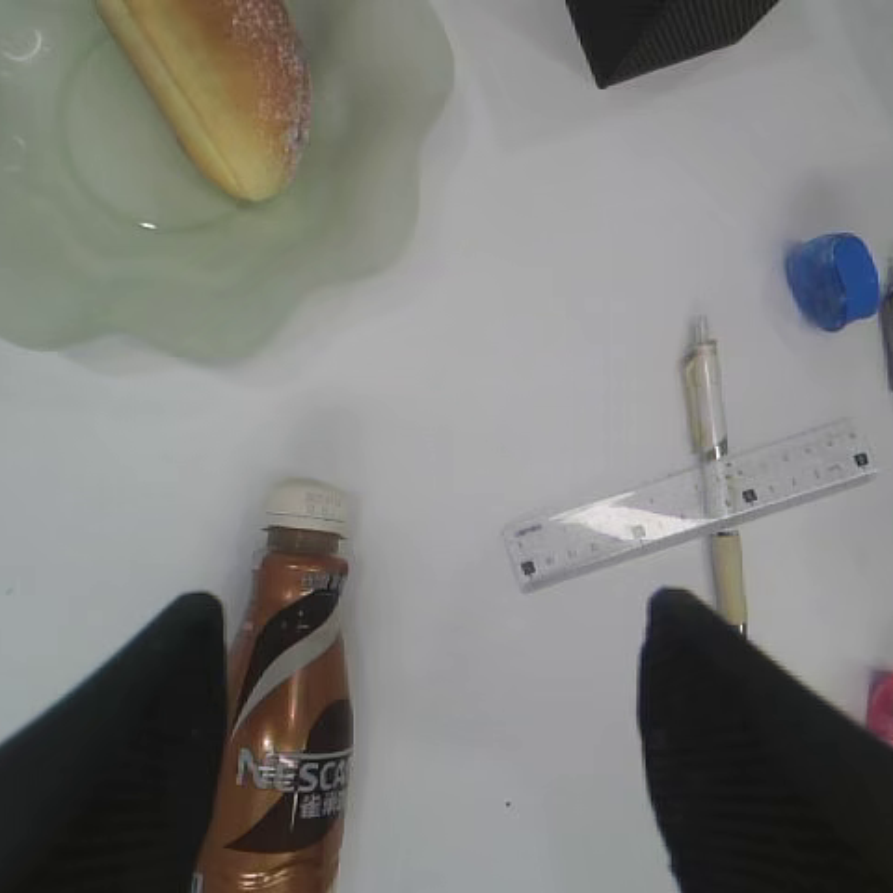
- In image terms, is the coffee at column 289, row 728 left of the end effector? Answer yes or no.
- yes
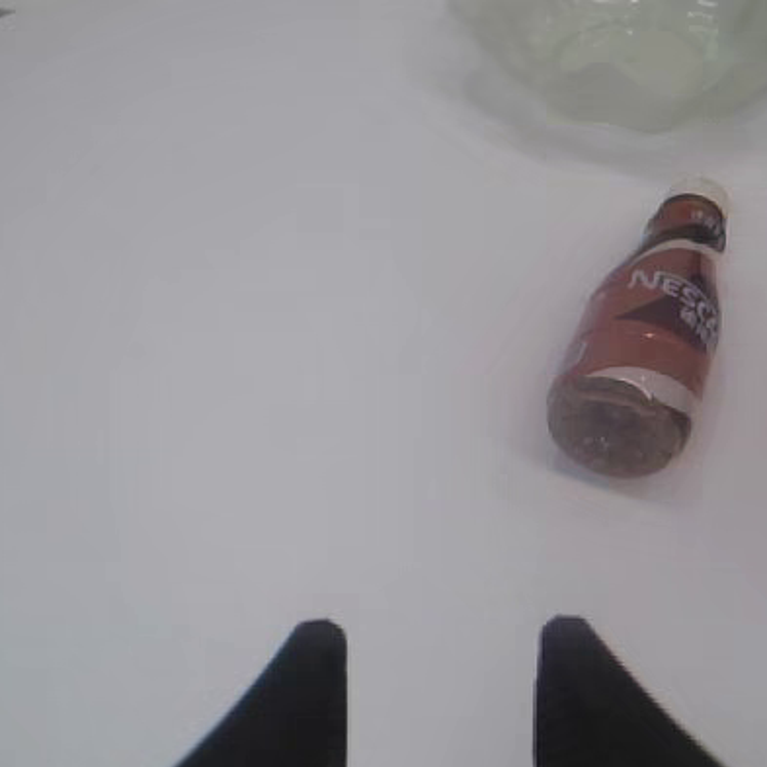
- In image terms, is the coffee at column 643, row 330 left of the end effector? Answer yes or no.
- no
